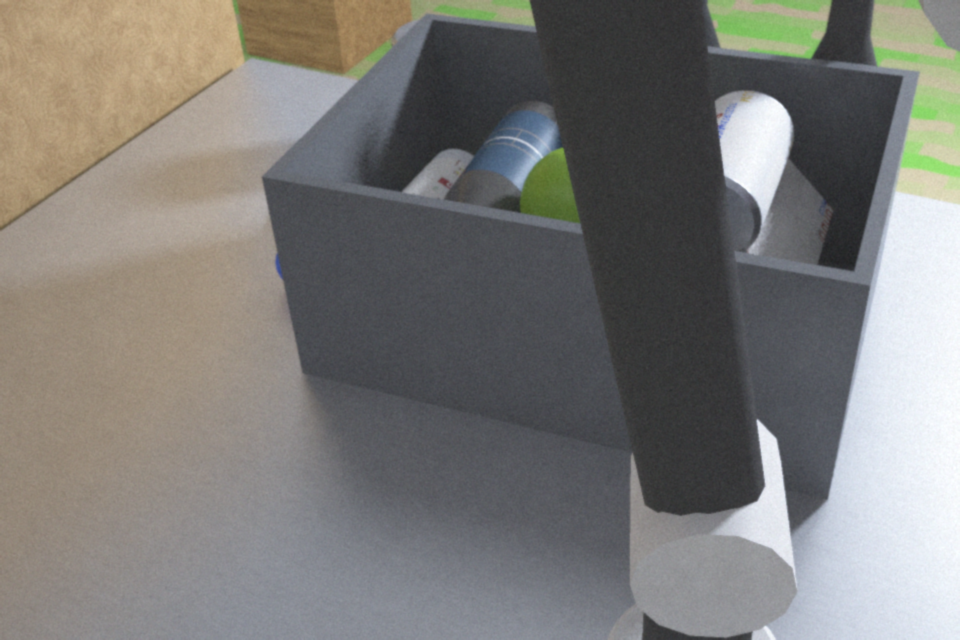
Looking at this photo, what's the depth of point [591, 410], in inches? Reply in plain English.
=> It's about 29.5 inches away.
Looking at this photo, what's the depth of point [228, 311], in inches? Reply in plain English.
=> It's about 35.6 inches away.
Looking at this photo, what's the depth of point [411, 514], in inches? Reply in plain English.
=> It's about 28.6 inches away.
Looking at this photo, what's the depth of point [937, 245], in inches? Reply in plain English.
=> It's about 36.1 inches away.
Looking at this photo, what's the depth of point [648, 579], in inches? Reply in plain English.
=> It's about 19.5 inches away.
Looking at this photo, what's the depth of point [843, 321], in inches? Reply in plain English.
=> It's about 24.8 inches away.
